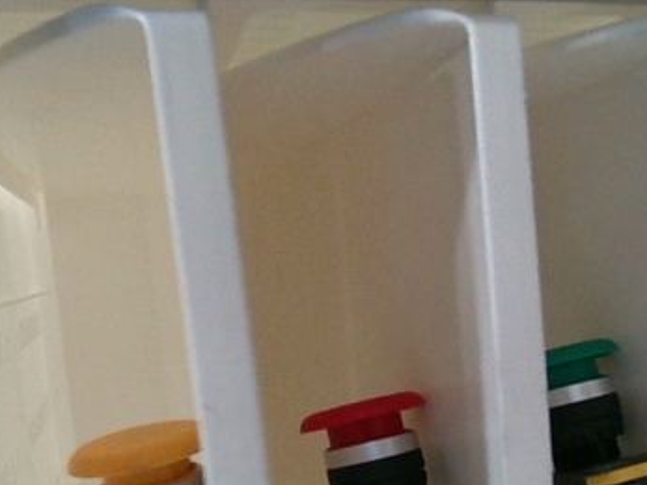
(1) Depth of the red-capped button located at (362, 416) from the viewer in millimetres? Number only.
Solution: 206
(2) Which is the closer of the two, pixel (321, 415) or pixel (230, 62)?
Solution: pixel (230, 62)
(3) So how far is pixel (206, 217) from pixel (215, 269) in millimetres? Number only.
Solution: 10
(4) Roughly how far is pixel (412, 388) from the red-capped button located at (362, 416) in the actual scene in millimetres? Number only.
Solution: 19
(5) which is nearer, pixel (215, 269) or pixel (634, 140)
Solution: pixel (215, 269)
